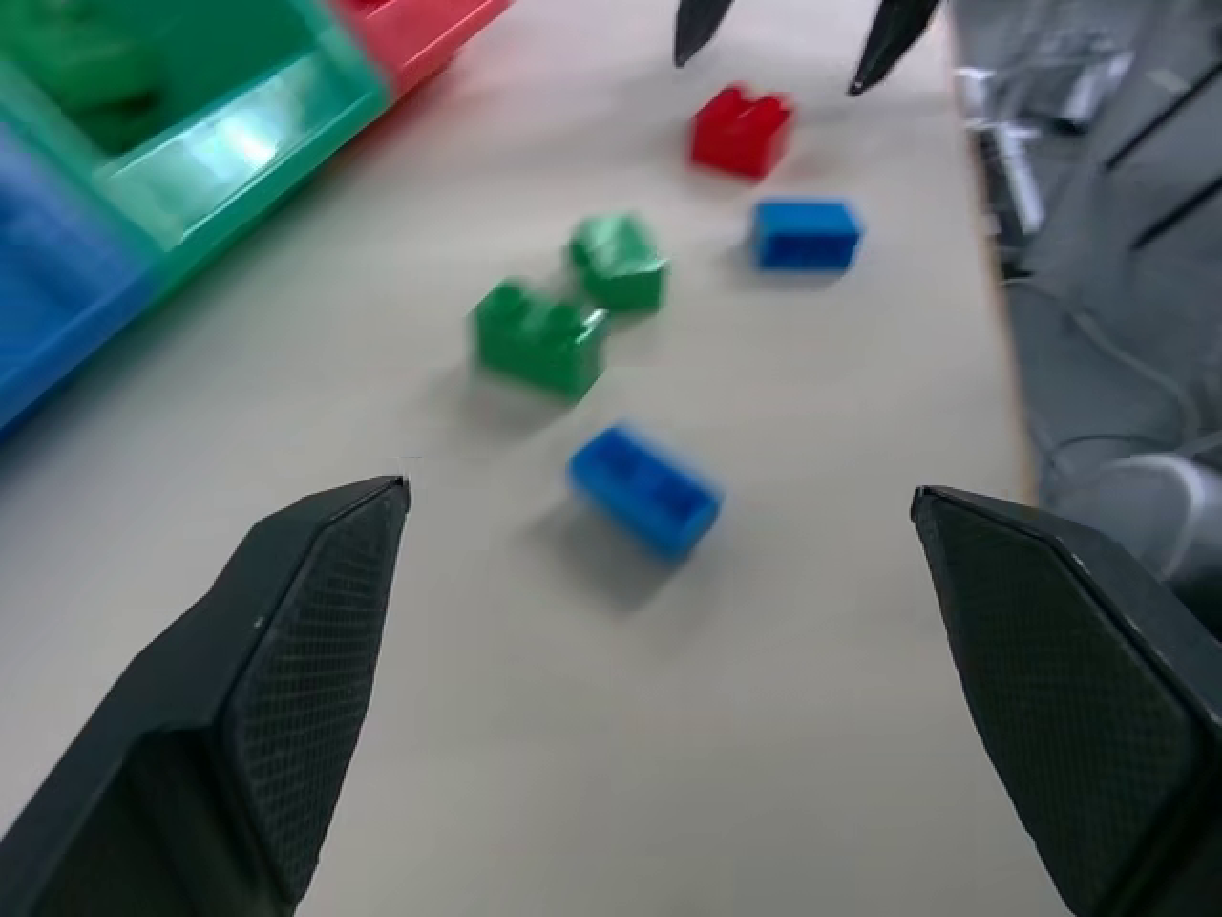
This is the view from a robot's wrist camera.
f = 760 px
Actual length of the blue block seen at (646, 490), please.

Roughly 35 mm.

How far does the camera sit from the blue block seen at (646, 490)?

Roughly 172 mm.

Hey, how wide's the blue block seen at (646, 490)?

Roughly 20 mm.

